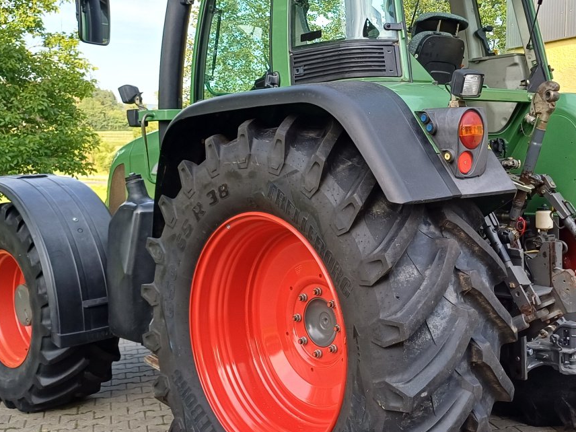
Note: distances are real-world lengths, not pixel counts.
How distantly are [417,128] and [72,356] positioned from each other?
247 cm

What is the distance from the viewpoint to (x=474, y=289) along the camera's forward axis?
2.14 meters

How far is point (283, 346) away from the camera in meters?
2.95

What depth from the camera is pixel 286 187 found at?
2.36m

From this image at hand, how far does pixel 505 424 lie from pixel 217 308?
1.66m

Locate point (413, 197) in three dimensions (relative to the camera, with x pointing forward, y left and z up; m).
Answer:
(2.03, -0.36, 0.05)

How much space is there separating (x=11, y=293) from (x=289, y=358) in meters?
2.19

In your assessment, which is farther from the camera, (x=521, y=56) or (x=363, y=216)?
(x=521, y=56)

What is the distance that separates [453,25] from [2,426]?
3.14 metres

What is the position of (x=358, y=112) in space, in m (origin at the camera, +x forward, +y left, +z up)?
(2.16, -0.22, 0.32)

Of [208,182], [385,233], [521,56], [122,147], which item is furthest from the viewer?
[122,147]

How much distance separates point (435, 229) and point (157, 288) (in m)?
1.25

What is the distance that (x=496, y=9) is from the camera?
396 centimetres

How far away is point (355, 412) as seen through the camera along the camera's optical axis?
2224 millimetres

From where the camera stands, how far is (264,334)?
2996 millimetres

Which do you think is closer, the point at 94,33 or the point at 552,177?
the point at 552,177

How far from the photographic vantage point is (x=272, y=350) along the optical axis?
2.98 m

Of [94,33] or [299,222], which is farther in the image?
[94,33]

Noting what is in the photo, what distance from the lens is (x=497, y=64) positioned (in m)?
3.70

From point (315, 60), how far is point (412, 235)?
3.53 ft

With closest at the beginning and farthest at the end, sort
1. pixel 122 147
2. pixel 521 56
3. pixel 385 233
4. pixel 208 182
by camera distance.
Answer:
pixel 385 233 < pixel 208 182 < pixel 521 56 < pixel 122 147

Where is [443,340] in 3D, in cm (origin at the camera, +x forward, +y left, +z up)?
(211, -47, -37)

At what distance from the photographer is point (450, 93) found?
2.51m
